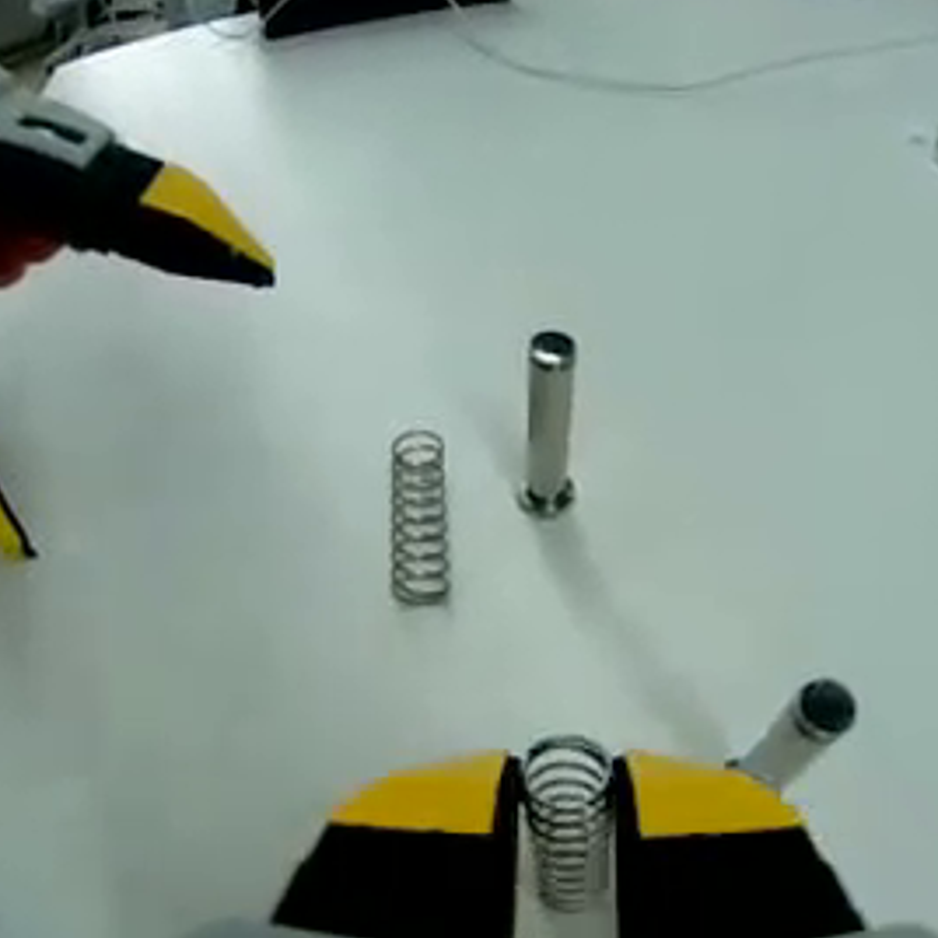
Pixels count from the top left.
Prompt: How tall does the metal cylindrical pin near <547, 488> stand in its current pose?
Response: 5.8 centimetres.

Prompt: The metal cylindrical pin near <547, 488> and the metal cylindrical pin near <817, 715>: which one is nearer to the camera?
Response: The metal cylindrical pin near <817, 715>.

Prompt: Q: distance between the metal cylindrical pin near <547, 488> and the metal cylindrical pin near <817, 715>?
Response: 11.0 centimetres.

